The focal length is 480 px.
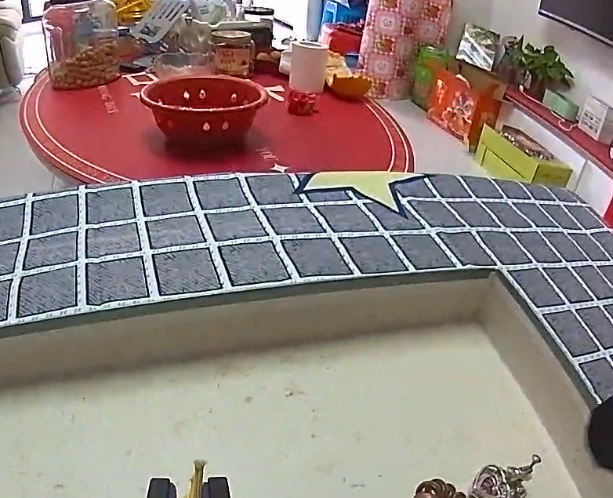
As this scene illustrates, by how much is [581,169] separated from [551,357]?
1.864 m

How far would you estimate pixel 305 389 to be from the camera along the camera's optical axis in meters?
0.209

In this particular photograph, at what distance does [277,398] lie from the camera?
20.2cm

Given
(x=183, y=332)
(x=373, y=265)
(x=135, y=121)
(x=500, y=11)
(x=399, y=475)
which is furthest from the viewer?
(x=500, y=11)

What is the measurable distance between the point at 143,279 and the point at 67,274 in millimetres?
45

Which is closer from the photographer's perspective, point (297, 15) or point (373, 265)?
point (373, 265)

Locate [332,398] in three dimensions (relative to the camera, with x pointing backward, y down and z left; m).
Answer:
(-0.208, 0.065, -0.013)

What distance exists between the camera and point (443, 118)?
227.6 cm

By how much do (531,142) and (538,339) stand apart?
196.6 cm

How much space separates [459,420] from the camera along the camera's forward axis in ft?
0.693

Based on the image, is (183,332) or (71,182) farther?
(71,182)

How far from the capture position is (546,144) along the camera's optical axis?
1.894 metres

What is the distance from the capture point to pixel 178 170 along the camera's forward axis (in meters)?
0.621

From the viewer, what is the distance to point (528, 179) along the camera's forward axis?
1.756 m

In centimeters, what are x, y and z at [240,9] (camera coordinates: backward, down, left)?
(-121.6, -67.0, 13.9)

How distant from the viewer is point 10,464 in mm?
151

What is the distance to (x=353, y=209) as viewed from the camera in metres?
0.353

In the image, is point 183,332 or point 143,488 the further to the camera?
point 183,332

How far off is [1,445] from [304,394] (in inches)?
5.27

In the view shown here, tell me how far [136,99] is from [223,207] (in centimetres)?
62.8

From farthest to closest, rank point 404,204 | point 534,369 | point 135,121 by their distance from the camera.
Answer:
1. point 135,121
2. point 404,204
3. point 534,369

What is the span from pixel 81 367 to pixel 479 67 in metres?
2.603

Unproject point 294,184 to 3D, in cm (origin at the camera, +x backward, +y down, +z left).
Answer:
(-37.1, -4.9, 0.8)
